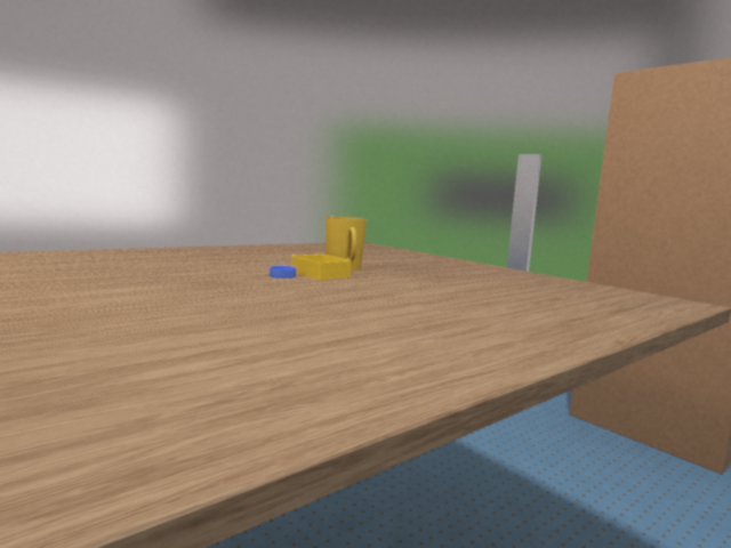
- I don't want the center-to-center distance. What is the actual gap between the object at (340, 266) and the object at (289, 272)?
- 1.7 centimeters.
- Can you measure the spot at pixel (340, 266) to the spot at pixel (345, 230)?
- 11.0 centimeters.
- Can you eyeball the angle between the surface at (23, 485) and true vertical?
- 90°.
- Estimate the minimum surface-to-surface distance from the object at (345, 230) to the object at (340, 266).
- 1.4 centimeters.
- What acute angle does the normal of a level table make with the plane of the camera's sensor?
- 10°.
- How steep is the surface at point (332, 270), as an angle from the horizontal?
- 90°.
